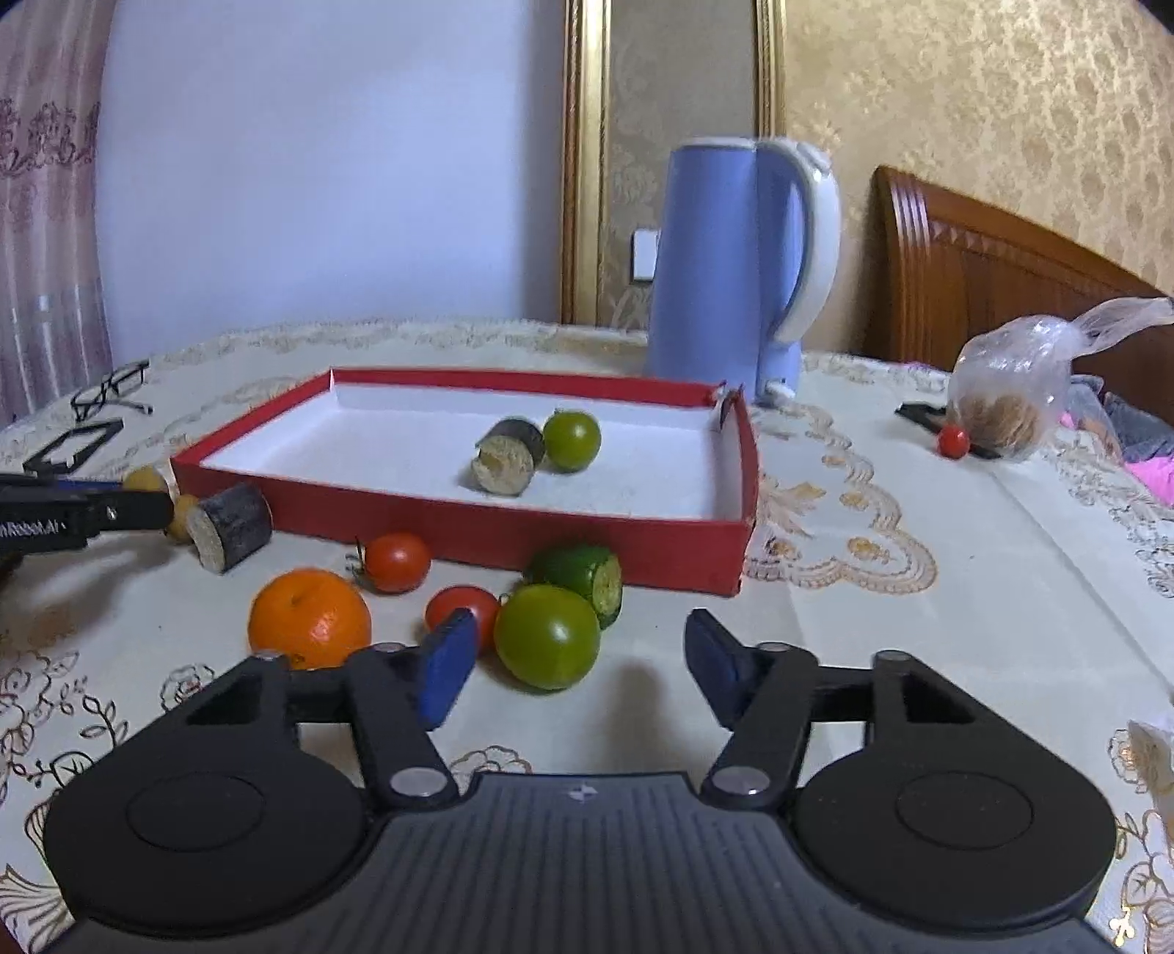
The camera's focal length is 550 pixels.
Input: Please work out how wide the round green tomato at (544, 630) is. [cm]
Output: Width-wise, the round green tomato at (544, 630) comes in at 3.4 cm.
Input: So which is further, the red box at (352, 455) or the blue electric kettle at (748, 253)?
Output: Between the blue electric kettle at (748, 253) and the red box at (352, 455), the one that lies farther from the camera is the blue electric kettle.
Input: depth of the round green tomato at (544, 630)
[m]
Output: The camera is separated from the round green tomato at (544, 630) by 0.165 m.
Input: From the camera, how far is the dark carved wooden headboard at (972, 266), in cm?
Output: From the viewpoint of this photo, the dark carved wooden headboard at (972, 266) is 87.0 cm away.
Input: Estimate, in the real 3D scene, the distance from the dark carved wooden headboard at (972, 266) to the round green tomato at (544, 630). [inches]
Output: The round green tomato at (544, 630) lies at a distance from the dark carved wooden headboard at (972, 266) of about 47.6 in.
